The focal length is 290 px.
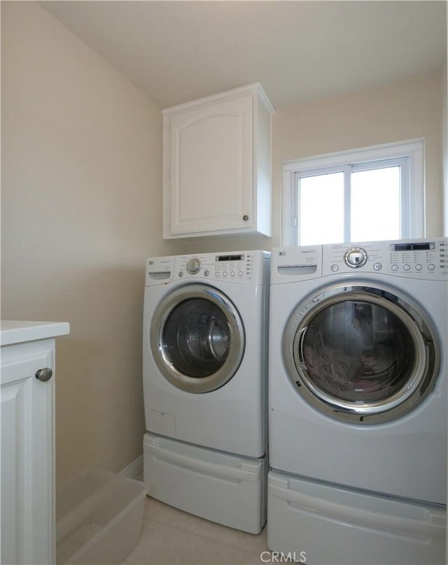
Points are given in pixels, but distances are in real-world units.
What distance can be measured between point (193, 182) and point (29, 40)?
3.31 feet

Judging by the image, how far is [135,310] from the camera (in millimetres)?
1800

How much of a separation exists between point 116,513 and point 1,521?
0.89m

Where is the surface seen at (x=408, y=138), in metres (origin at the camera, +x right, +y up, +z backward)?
(1.10, 0.86, -1.72)

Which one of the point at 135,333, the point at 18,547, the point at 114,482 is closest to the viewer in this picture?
the point at 18,547

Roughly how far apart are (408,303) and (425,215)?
929 mm

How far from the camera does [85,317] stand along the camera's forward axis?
1475mm

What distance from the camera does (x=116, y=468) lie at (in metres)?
1.62

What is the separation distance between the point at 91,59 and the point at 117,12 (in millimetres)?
302

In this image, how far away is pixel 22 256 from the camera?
119 centimetres

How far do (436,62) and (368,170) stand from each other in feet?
1.99

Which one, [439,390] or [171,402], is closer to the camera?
[439,390]

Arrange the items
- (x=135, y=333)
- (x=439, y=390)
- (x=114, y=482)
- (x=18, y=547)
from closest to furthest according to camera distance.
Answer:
(x=18, y=547), (x=439, y=390), (x=114, y=482), (x=135, y=333)

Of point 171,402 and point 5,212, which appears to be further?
point 171,402

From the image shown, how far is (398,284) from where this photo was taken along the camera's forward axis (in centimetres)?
107

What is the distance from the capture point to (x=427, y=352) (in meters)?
1.02

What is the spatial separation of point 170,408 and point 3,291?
914 millimetres

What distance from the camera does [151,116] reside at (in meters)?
1.96

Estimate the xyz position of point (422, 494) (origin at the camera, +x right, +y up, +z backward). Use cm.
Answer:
(71, -75, -103)

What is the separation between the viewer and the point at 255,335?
4.24 feet

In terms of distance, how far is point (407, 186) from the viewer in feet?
5.98

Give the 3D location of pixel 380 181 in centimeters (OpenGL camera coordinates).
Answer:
(103, 66, -190)

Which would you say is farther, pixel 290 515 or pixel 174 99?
pixel 174 99
